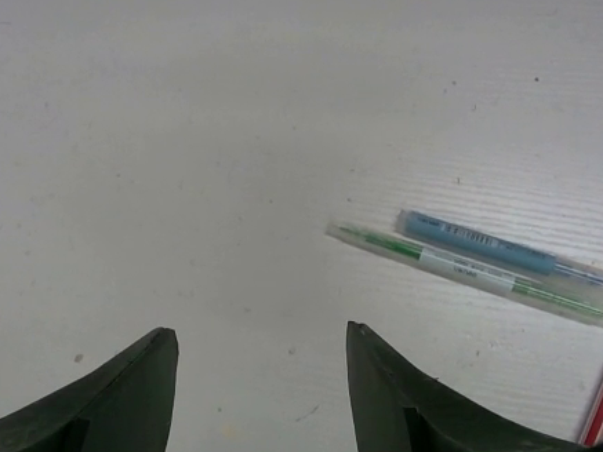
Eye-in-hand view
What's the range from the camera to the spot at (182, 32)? It's roughly 363 millimetres from the lens.
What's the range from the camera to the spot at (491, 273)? It's roughly 278 millimetres from the lens.
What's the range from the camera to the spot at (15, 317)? It's roughly 327 millimetres from the lens.
